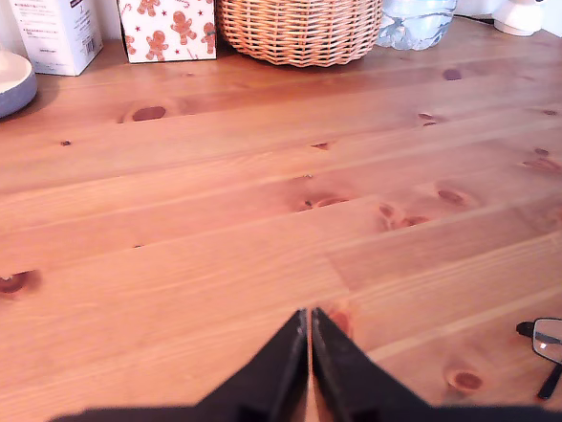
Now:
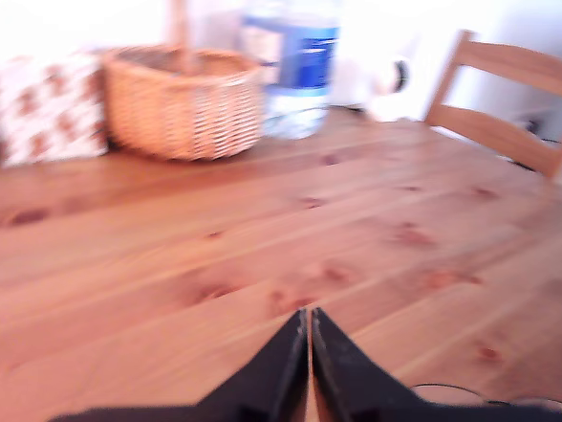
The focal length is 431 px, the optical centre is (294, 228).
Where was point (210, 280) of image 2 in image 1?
[318, 189]
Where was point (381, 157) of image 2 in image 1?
[513, 75]
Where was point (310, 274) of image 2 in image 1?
[423, 193]
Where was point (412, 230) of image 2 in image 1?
[545, 157]
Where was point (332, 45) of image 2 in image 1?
out of view
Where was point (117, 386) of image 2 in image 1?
[229, 275]
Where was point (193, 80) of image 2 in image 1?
out of view
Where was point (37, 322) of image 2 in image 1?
[158, 209]
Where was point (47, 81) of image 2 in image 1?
out of view
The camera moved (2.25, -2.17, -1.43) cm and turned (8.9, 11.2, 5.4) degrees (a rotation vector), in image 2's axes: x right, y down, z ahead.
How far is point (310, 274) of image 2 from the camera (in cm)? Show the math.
Same point in image 1: (423, 193)
Lens distortion: small
With the camera's turn undone = (423, 193) rotated by (-8.9, -11.2, -5.4) degrees = (334, 253)
Shift in x = 334 - 310 = 24 px
Pixels from centre = 334 - 294 = 40 px
Depth = (focal length * move right - pixels from centre * move ahead) / shift = (431 * 2.25 - 40 * (-1.43)) / 24 = (969.75 - (-57.2)) / 24 = 1026.95 / 24 = 42.8 cm
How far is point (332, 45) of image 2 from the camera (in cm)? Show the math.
Same point in image 1: out of view, so can't triangulate
Depth: about 66.3 cm
